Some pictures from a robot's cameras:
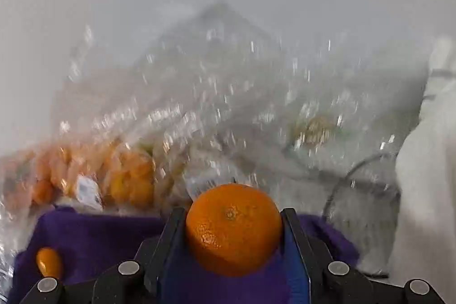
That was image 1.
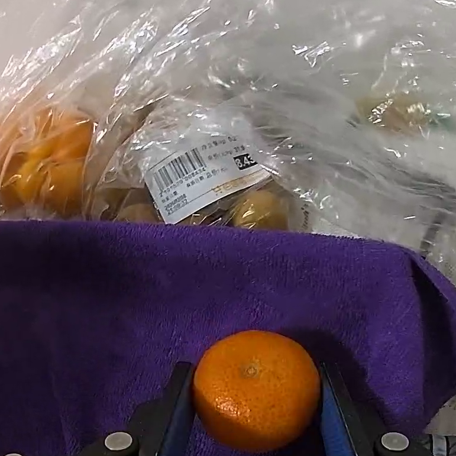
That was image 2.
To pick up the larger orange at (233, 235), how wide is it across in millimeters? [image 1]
37 mm
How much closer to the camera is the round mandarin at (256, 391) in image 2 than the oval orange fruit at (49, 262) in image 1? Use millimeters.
147 mm
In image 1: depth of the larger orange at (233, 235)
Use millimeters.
97 mm
